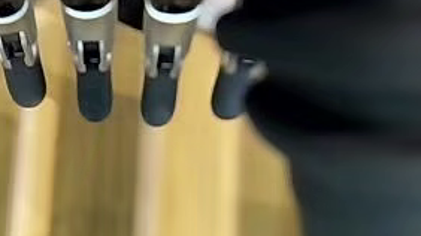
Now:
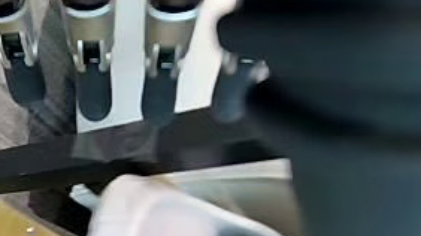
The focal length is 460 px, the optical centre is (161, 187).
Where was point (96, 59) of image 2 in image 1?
on the gripper
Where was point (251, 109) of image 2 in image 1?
on the gripper
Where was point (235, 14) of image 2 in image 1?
on the gripper
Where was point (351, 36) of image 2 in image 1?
on the gripper
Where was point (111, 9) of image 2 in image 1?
on the gripper
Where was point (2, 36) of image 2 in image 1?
on the gripper
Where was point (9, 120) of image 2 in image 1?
out of view
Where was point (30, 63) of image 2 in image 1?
on the gripper
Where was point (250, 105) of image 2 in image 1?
on the gripper
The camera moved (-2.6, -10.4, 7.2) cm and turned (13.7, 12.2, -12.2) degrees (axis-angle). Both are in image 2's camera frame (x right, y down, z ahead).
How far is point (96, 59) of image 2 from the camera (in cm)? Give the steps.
In image 1: it moves with the camera, so can't triangulate
Depth ~ 15.4 cm
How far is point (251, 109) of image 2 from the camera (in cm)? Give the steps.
In image 1: it moves with the camera, so can't triangulate
Depth ~ 7.4 cm
